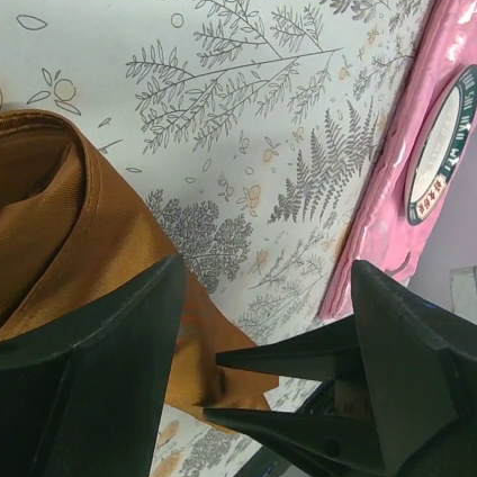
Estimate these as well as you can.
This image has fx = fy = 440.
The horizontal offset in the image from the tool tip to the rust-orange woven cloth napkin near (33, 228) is 7.5 cm to the left.
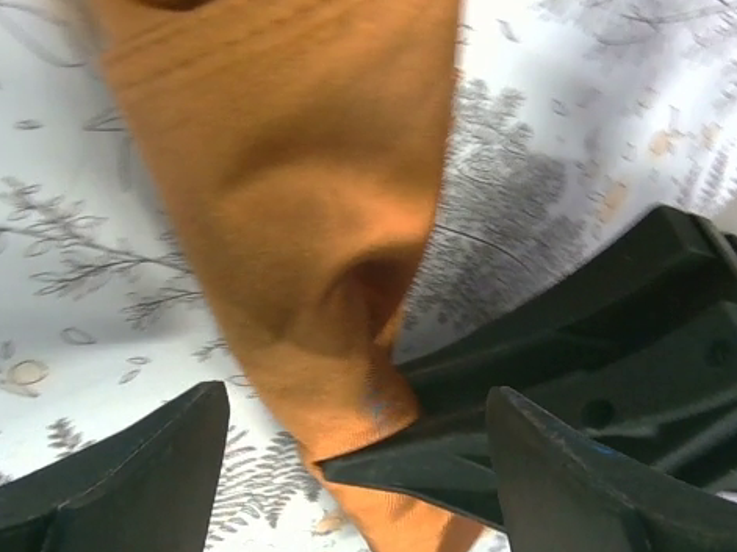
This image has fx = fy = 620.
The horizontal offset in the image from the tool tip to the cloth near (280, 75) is 1.1 cm to the left.
